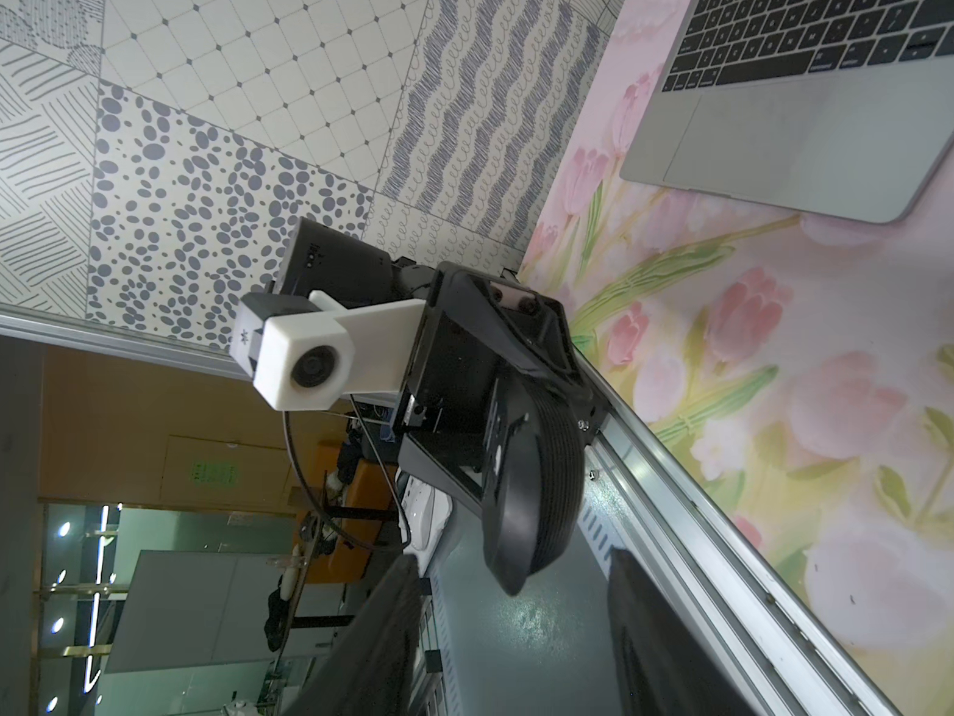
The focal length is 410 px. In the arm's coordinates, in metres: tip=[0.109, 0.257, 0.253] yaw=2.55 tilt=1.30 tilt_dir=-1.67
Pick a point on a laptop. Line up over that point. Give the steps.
Laptop: pixel (817, 143)
Where the gripper would land: (943, 598)
Offset right in the picture ≈ 0.048 m (measured in the arm's xy plane; from this camera angle, the point appears left of the landing spot)
Offset up in the picture ≈ 0.264 m
Picture right, in the arm's axes = (cos(yaw), sin(yaw)) = (cos(2.55), sin(2.55)) = (-0.830, 0.558)
Picture up, in the arm's axes = (-sin(yaw), cos(yaw)) = (-0.558, -0.830)
Move = offset right × picture right + offset up × picture up = 0.048 × (-0.830, 0.558) + 0.264 × (-0.558, -0.830) = (-0.187, -0.192) m
Goal = tip + move = (0.109, 0.257) + (-0.187, -0.192) = (-0.078, 0.065) m
Distance to move = √((-0.187)² + (-0.192)²) = 0.268 m
Lined up to begin with (within 0.02 m)? 0.268 ≥ 0.02, so no
